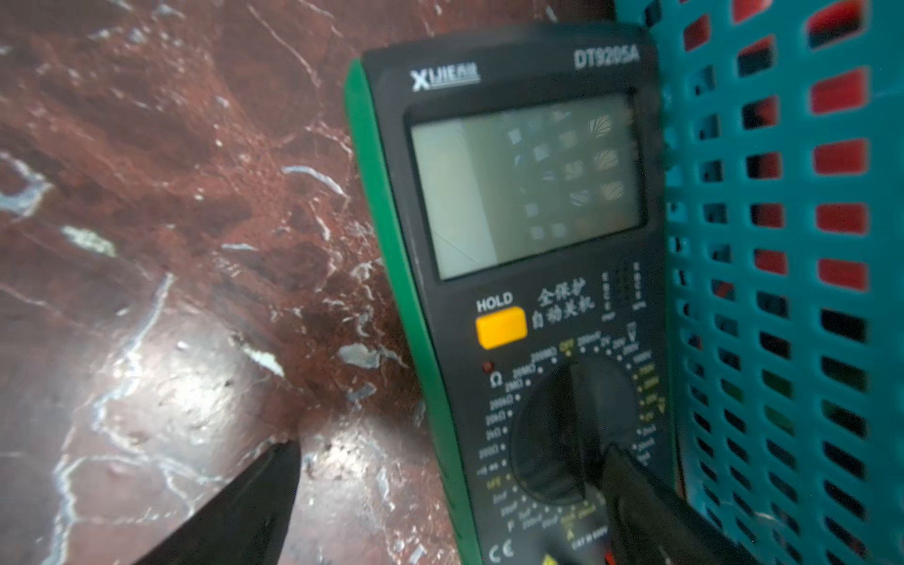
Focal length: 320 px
Distance from the end of the fingers to the green-edged black multimeter located at [506, 134], please.
Answer:
approx. 87 mm
Report the distance the teal basket located at [783, 75] lies ahead of the fingertips along the gripper's heading.
Answer:
approx. 11 mm
gripper has to go right for the teal basket located at [783, 75]? (yes/no)
Answer:
yes
